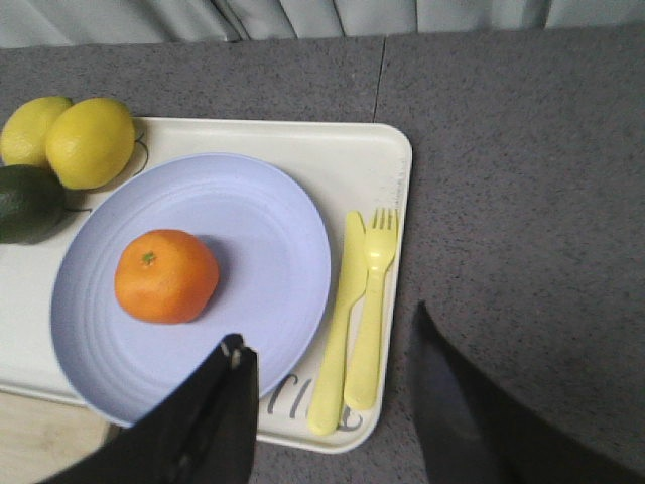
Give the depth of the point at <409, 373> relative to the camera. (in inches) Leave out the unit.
4.4
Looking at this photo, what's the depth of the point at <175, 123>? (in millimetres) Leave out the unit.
469
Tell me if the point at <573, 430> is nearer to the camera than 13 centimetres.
No.
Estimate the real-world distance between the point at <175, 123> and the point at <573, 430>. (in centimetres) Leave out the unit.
40.2
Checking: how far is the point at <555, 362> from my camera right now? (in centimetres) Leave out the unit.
33.0
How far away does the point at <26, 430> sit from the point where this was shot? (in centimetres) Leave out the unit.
36.9
